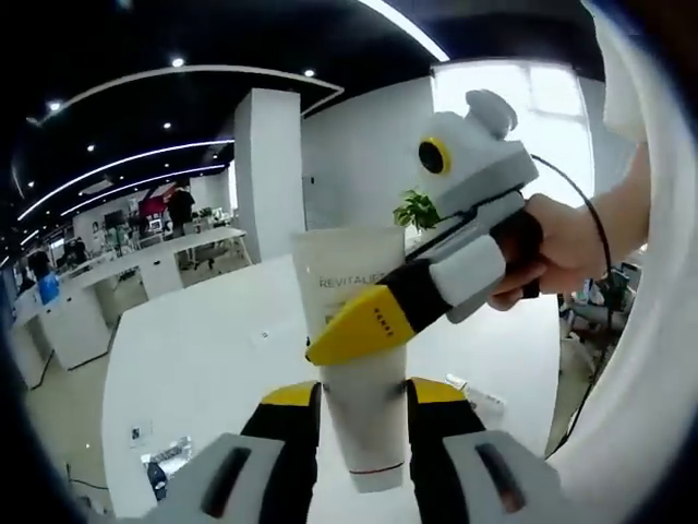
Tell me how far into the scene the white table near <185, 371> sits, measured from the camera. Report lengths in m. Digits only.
0.36
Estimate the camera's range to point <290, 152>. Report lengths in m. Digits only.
2.48
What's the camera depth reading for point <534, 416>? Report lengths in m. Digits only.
0.24
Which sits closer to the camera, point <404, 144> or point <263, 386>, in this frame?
point <263, 386>
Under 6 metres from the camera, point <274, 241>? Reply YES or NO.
YES
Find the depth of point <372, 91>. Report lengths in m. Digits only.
2.32
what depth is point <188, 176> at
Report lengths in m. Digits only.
4.41
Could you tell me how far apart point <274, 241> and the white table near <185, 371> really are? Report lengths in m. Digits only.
2.51
